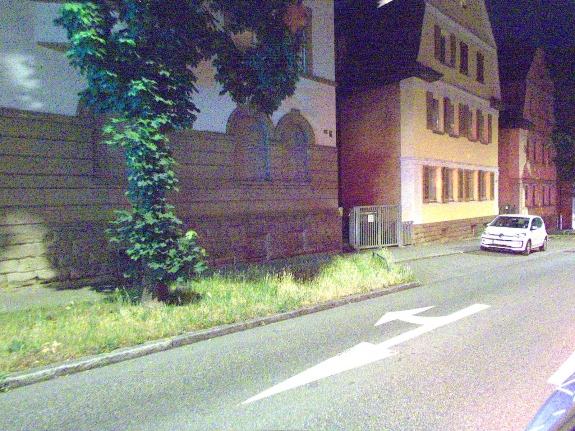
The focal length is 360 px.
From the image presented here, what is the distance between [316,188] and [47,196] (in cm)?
691

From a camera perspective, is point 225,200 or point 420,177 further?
point 420,177

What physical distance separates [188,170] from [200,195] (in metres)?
0.64

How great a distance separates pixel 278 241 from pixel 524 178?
20871mm

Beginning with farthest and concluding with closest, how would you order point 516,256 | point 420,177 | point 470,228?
point 470,228 → point 420,177 → point 516,256

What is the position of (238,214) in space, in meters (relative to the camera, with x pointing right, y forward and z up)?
(-1.25, 9.00, 0.02)

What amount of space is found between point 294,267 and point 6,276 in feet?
17.1

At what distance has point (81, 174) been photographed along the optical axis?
667 cm

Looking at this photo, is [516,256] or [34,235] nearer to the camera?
[34,235]

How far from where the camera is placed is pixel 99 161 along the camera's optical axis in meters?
7.03

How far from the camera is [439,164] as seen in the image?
1599cm

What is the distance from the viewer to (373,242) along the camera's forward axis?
513 inches

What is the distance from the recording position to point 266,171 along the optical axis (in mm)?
9760

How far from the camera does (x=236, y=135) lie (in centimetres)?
906

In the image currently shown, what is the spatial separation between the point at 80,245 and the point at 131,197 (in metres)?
2.67

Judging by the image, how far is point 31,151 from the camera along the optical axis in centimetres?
616

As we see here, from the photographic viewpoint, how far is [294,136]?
10.5 metres

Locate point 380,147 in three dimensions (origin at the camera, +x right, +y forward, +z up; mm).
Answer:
(4131, 15858, 2906)

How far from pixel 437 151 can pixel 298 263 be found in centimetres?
985

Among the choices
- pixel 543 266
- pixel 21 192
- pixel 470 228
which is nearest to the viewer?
pixel 21 192

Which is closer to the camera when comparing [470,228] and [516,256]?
[516,256]

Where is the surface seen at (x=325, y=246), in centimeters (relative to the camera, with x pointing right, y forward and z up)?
(118, 1103, -91)

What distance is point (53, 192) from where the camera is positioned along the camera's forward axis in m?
6.39
